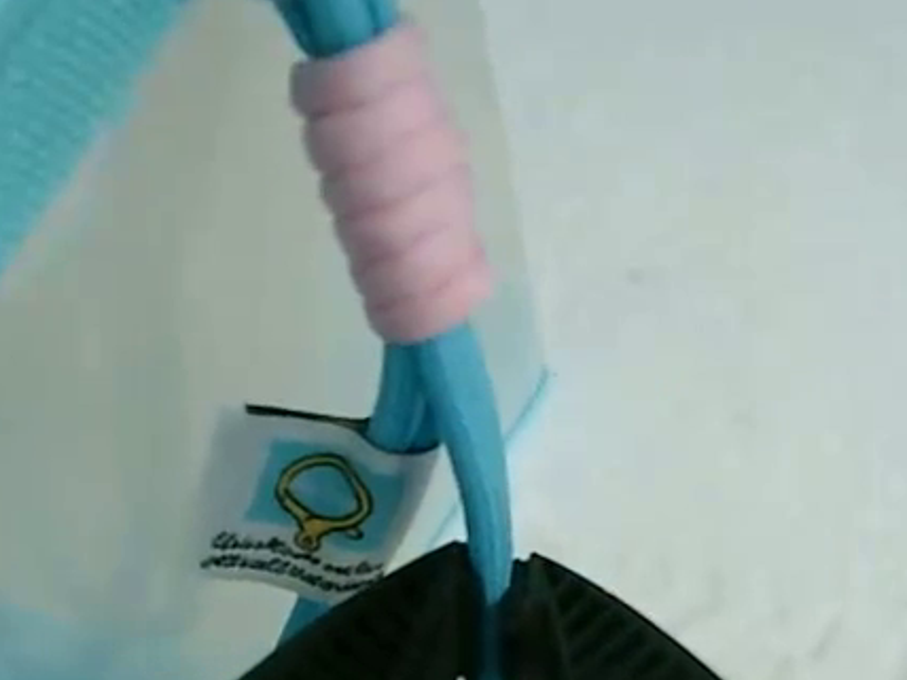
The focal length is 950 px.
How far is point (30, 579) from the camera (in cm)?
26.4
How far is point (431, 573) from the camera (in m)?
0.129
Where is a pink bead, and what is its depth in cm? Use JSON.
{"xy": [384, 142], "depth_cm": 10.2}
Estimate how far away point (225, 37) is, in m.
0.316
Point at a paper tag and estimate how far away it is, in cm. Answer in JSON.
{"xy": [304, 509], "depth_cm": 14.5}
